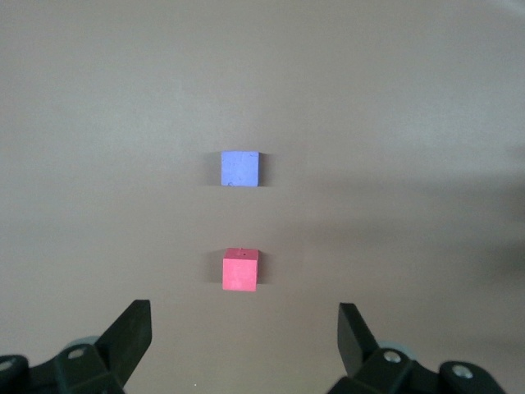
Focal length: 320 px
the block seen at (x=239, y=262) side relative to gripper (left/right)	left
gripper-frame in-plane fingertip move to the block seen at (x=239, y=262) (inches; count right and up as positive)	(-1, -3)
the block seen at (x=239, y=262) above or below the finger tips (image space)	above
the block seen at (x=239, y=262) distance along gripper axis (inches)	15
